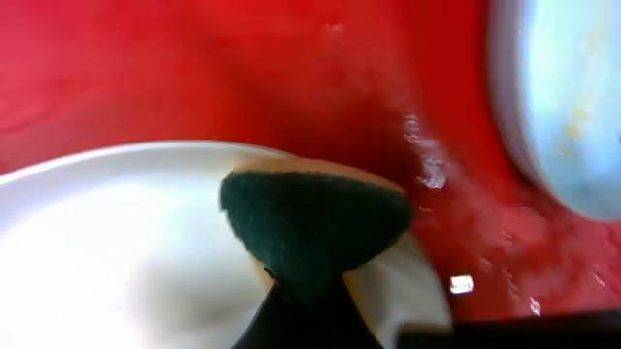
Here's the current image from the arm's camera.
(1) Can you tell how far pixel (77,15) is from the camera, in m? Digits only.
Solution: 0.083
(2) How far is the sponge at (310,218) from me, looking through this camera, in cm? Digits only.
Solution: 8.1
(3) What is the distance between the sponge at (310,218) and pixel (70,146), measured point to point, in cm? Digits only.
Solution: 6.9
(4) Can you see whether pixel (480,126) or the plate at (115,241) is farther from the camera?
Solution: pixel (480,126)
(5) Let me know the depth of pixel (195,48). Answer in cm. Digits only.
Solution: 9.5
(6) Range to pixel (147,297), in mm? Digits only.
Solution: 94
